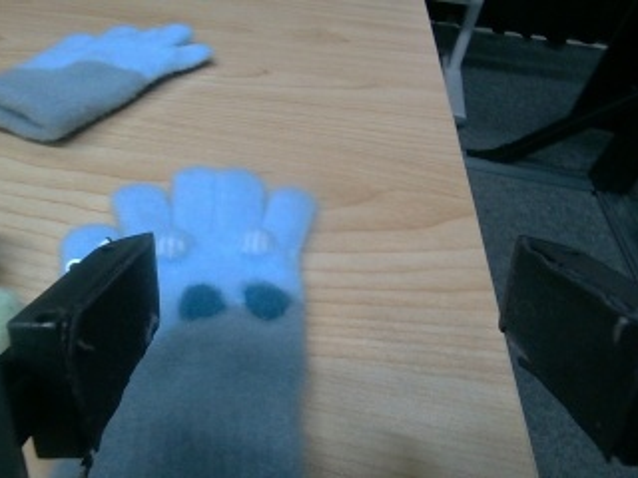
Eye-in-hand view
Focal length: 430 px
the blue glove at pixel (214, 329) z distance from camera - 11.8 centimetres
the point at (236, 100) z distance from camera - 23.1 centimetres
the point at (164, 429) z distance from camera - 9.9 centimetres
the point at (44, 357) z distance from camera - 5.9 centimetres
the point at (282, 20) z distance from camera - 31.6 centimetres
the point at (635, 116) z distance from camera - 112.4 centimetres
